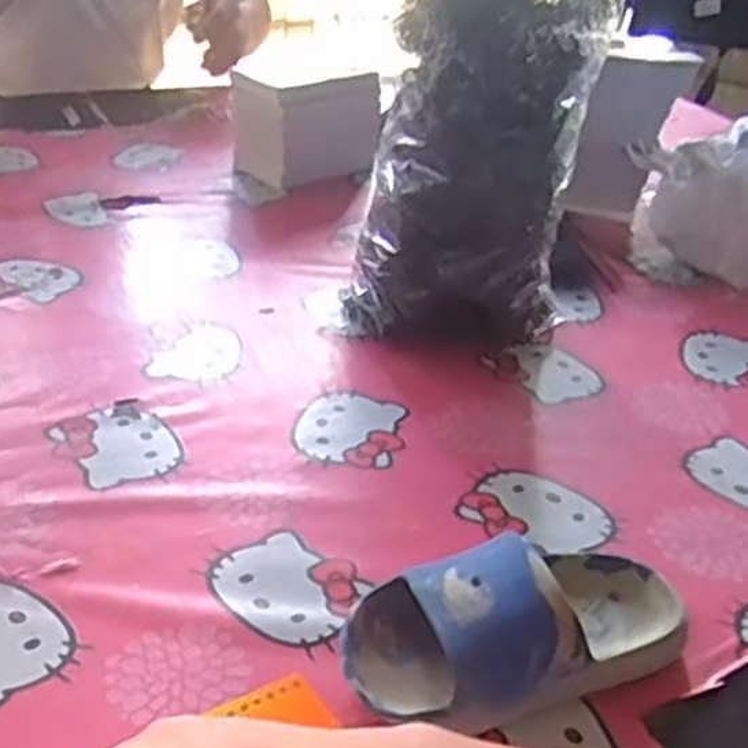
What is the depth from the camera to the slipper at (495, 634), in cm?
45.6
